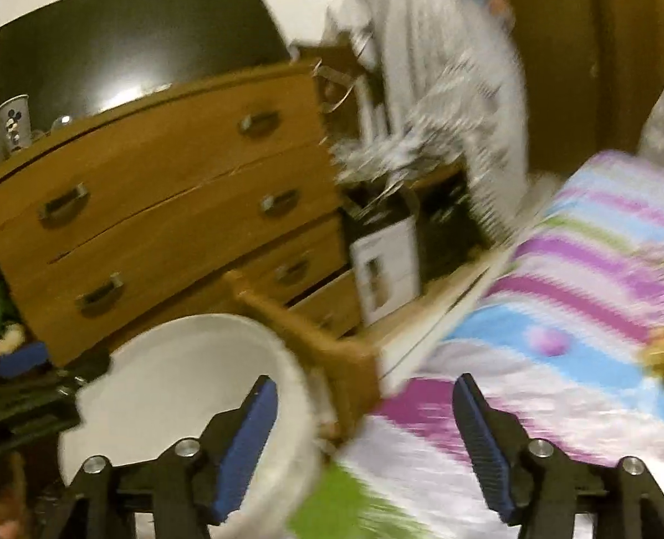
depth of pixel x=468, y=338 30.9 centimetres
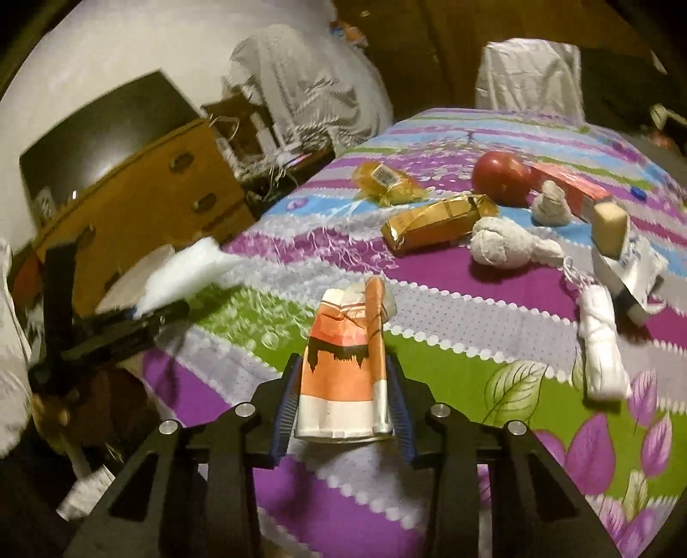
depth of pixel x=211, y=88 105.2 centimetres
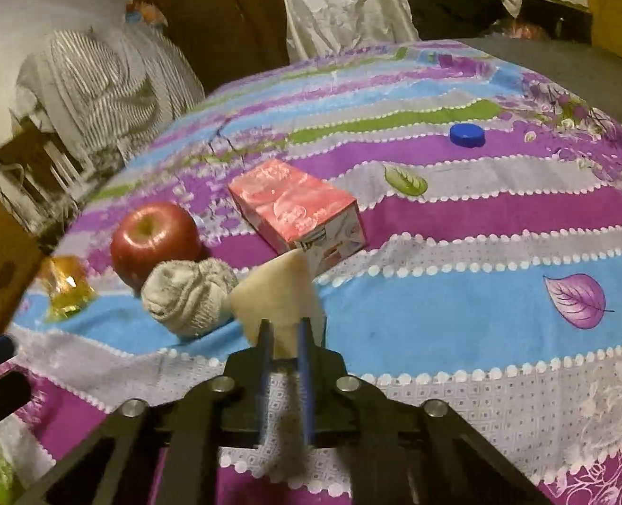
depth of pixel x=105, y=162 105.1 centimetres
